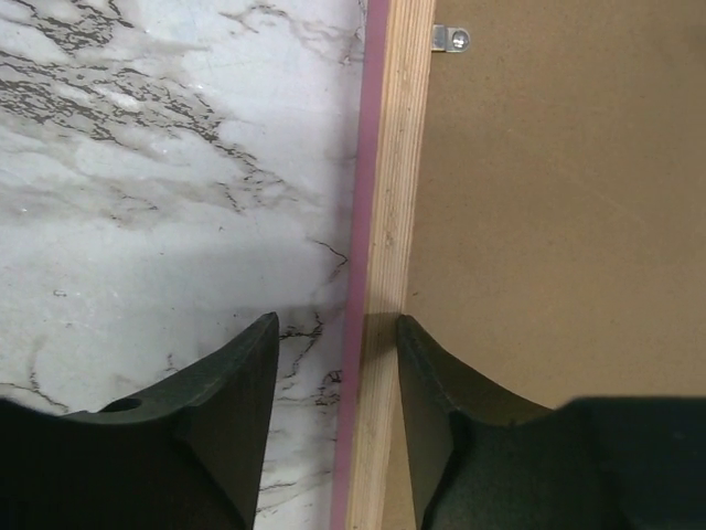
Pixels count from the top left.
[request] How far must I translate sideways so my jaws align with the small metal clip at (447, 39)? Reply in plain English.
[reply] For the small metal clip at (447, 39): 1.4 inches right.
[request] Moving forward 1 inch along where it's aimed, does the hand stay short of the small metal clip at (447, 39)? True or false?
[reply] true
